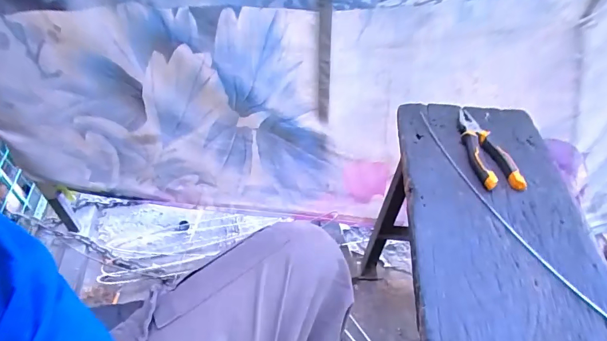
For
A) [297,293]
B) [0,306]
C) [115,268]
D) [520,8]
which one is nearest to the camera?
[0,306]

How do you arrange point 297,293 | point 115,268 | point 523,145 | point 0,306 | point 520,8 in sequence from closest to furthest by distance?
1. point 0,306
2. point 297,293
3. point 523,145
4. point 520,8
5. point 115,268

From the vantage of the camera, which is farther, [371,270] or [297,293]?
[371,270]

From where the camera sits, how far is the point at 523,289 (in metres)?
0.472

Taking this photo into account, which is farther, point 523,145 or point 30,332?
point 523,145

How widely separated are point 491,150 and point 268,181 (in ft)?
1.766

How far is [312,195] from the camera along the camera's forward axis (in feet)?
3.304

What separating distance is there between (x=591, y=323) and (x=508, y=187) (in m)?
0.213

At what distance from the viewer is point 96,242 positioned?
0.998 metres

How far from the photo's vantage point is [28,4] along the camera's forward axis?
25.66 inches

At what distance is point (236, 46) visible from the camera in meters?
0.806

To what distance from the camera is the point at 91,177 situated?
878 millimetres

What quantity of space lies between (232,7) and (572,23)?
71.5 cm

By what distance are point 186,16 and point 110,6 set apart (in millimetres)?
132

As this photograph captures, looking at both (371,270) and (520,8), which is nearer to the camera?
(520,8)

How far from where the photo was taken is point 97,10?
0.692 m

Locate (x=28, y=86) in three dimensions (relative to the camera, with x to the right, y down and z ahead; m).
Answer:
(-0.530, -0.163, 0.739)

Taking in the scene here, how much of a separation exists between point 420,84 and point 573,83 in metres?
0.330

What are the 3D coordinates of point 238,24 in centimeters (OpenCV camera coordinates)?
(-13.2, -29.5, 77.7)

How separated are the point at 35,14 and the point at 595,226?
1.299 metres

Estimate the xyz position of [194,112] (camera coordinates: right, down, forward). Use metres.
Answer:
(-0.247, -0.132, 0.873)

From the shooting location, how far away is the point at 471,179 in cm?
59.7

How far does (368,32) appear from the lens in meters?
0.791
